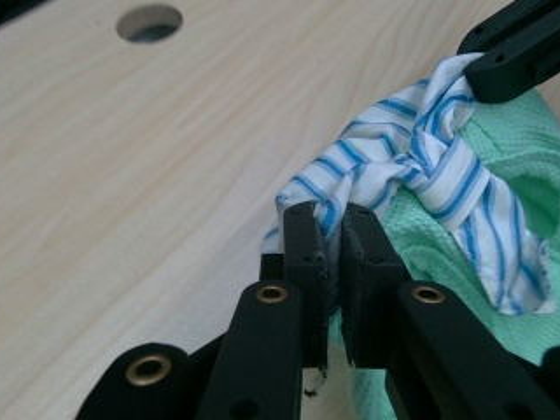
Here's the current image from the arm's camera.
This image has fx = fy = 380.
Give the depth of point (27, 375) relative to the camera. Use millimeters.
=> Point (27, 375) sits about 163 mm away.
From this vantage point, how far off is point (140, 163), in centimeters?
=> About 21.9 cm from the camera.
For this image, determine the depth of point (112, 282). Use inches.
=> 7.2 in or so.
